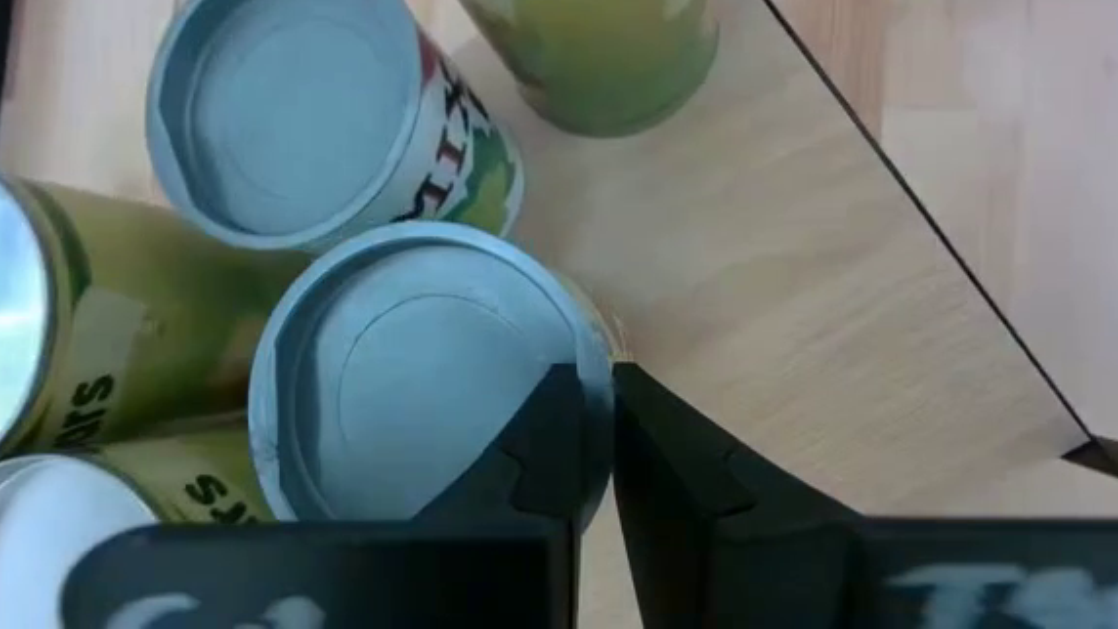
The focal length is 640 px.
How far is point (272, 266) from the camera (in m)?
0.197
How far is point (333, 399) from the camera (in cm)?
11.4
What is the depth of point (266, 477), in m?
0.108
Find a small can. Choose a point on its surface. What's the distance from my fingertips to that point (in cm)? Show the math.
Where the fingertips would meet: pixel (594, 394), depth ~ 11.0 cm
Small can: pixel (423, 327), depth ~ 11.1 cm
Forward = object depth - fingertip depth = 11.1 - 11.0 = 0.1 cm
Right of the fingertips ~ -3.0 cm
Down from the fingertips ~ -1.1 cm
Straight-line distance = sqrt(forward**2 + right**2 + down**2) = sqrt(0.1**2 + (-3.0)**2 + (-1.1)**2) = 3.2 cm
